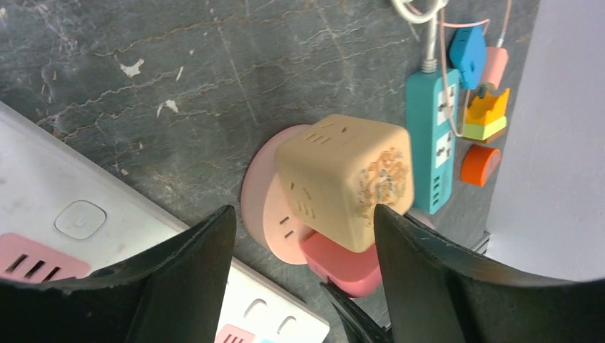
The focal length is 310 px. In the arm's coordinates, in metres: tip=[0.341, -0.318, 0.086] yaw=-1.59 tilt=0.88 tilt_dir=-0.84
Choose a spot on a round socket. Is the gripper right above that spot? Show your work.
Round socket: at (276, 229)
Where the gripper would land: (230, 174)
Error right in the picture ≈ 0.015 m
Error up in the picture ≈ -0.034 m
Picture right, in the arm's axes = (cos(yaw), sin(yaw)) = (cos(-1.59), sin(-1.59)) = (-0.019, -1.000)
Picture up, in the arm's axes = (-sin(yaw), cos(yaw)) = (1.000, -0.019)
Move = error right × picture right + error up × picture up = 0.015 × (-0.019, -1.000) + (-0.034) × (1.000, -0.019) = (-0.034, -0.014) m
New position = tip + move = (0.341, -0.318) + (-0.034, -0.014) = (0.307, -0.332) m
Distance to move = √((-0.034)² + (-0.014)²) = 0.037 m
Lined up (within 0.02 m)? 0.037 ≥ 0.02, so no
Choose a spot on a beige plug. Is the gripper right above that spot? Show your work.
Beige plug: at (343, 161)
Where the gripper would land: (230, 174)
Error right in the picture ≈ 0.016 m
Error up in the picture ≈ 0.024 m
Picture right, in the arm's axes = (cos(yaw), sin(yaw)) = (cos(-1.59), sin(-1.59)) = (-0.019, -1.000)
Picture up, in the arm's axes = (-sin(yaw), cos(yaw)) = (1.000, -0.019)
Move = error right × picture right + error up × picture up = 0.016 × (-0.019, -1.000) + 0.024 × (1.000, -0.019) = (0.024, -0.016) m
New position = tip + move = (0.341, -0.318) + (0.024, -0.016) = (0.365, -0.334) m
Distance to move = √(0.024² + (-0.016)²) = 0.029 m
Lined up (within 0.02 m)? 0.029 ≥ 0.02, so no
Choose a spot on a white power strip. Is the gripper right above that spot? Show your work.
White power strip: at (80, 223)
Where the gripper would land: (230, 174)
Error right in the picture ≈ -0.084 m
Error up in the picture ≈ 0.006 m (measured in the arm's xy plane; from this camera angle, the point appears below the landing spot)
Picture right, in the arm's axes = (cos(yaw), sin(yaw)) = (cos(-1.59), sin(-1.59)) = (-0.019, -1.000)
Picture up, in the arm's axes = (-sin(yaw), cos(yaw)) = (1.000, -0.019)
Move = error right × picture right + error up × picture up = -0.084 × (-0.019, -1.000) + 0.006 × (1.000, -0.019) = (0.008, 0.084) m
New position = tip + move = (0.341, -0.318) + (0.008, 0.084) = (0.349, -0.234) m
Distance to move = √(0.008² + 0.084²) = 0.084 m
Lined up (within 0.02 m)? 0.084 ≥ 0.02, so no
